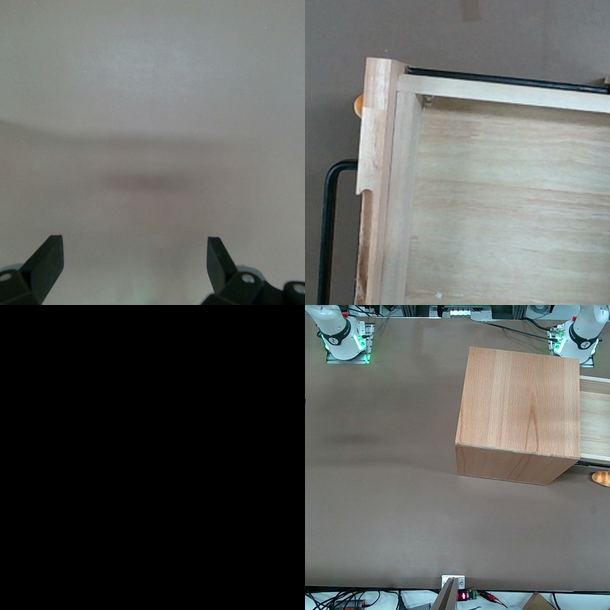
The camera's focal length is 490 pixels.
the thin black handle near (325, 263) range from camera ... 38.8 cm
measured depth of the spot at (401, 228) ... 40.0 cm
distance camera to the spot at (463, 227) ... 43.3 cm
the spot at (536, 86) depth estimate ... 36.7 cm
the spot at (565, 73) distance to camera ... 62.0 cm
